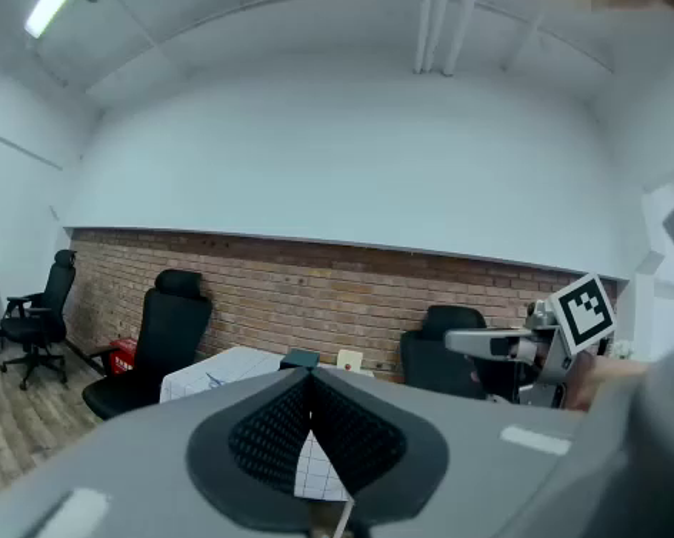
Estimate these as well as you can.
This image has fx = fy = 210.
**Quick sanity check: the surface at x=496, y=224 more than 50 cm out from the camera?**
yes

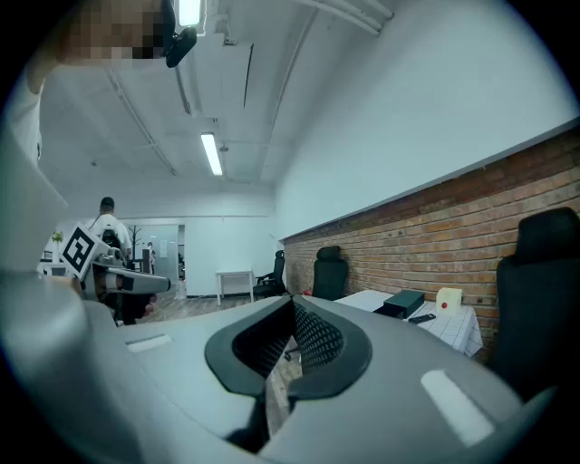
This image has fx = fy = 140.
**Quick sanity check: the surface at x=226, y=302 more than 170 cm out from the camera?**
yes

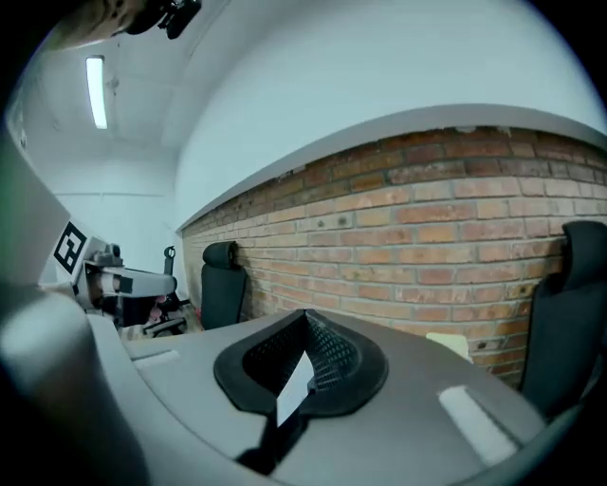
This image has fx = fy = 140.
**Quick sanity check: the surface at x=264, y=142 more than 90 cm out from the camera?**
no

